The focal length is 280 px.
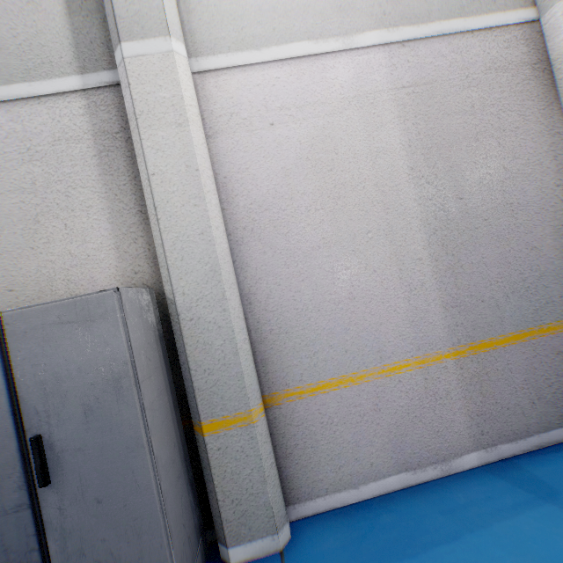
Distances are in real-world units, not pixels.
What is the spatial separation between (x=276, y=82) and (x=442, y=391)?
318cm

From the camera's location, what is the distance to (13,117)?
2.36 metres

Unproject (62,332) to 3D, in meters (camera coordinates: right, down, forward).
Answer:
(-1.33, 0.31, 1.71)

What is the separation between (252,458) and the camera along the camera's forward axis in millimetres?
2178

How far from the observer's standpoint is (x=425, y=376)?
2.55m

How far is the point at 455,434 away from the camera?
2553 mm

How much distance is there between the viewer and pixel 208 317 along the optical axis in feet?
7.20

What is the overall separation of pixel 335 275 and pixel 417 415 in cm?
146

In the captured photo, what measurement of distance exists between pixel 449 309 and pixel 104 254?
309cm

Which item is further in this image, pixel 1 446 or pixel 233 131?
pixel 233 131

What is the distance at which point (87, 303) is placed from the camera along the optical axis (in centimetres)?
173

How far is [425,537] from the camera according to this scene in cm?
202

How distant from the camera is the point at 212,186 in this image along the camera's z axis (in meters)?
2.30

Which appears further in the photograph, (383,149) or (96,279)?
(383,149)

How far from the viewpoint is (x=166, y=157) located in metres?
2.22

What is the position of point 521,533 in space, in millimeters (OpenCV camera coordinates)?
(1622, 1705, 1904)

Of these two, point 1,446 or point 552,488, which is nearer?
point 1,446

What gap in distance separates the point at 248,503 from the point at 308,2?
434cm

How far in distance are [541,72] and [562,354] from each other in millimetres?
2742

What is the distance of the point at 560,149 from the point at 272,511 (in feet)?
13.7

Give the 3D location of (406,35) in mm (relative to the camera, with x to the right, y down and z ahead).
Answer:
(1188, -2330, 2668)
